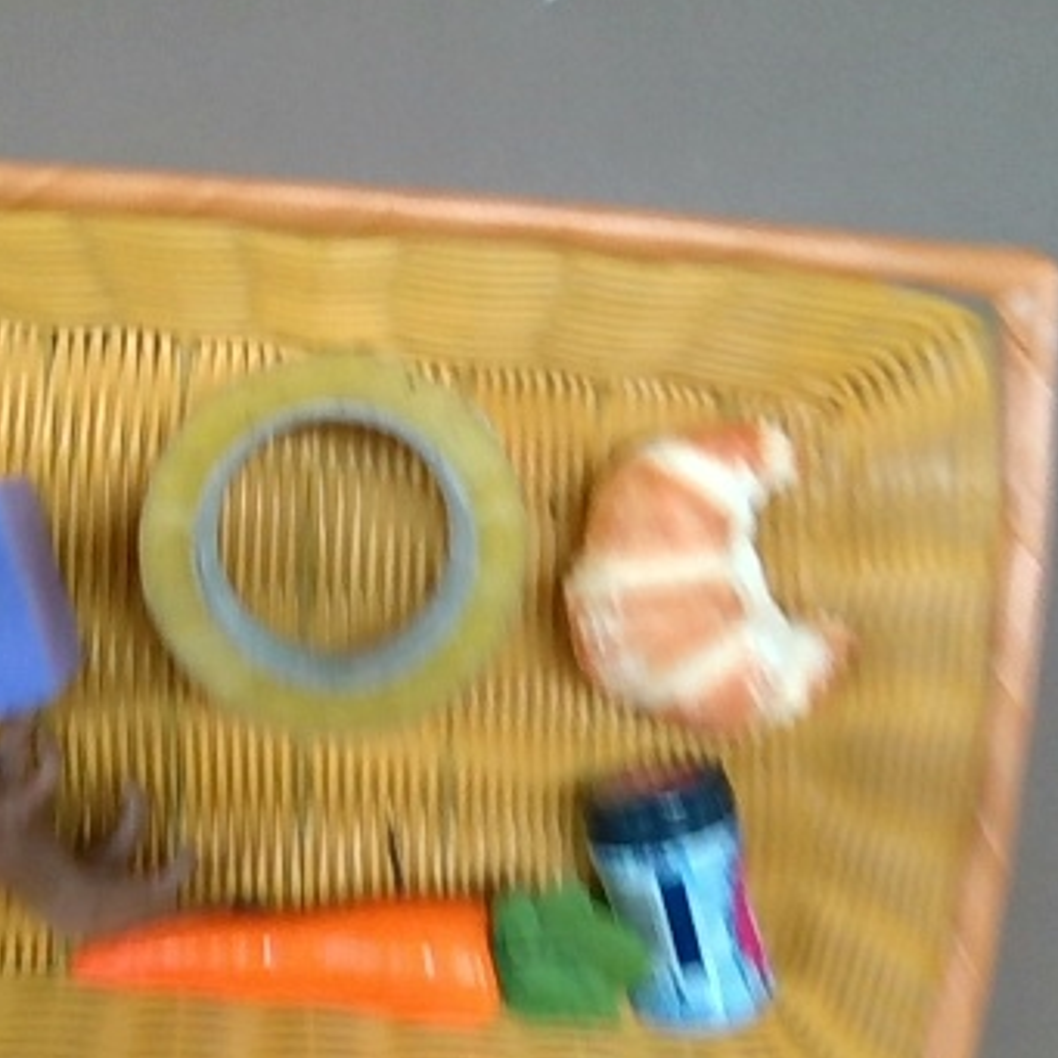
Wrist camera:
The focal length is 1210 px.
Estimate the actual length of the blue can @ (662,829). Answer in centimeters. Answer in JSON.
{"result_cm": 8.3}
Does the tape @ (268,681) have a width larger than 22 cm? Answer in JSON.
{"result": false}
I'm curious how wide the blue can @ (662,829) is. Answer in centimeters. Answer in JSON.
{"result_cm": 4.0}
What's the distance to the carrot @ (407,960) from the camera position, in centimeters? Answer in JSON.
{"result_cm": 39.2}
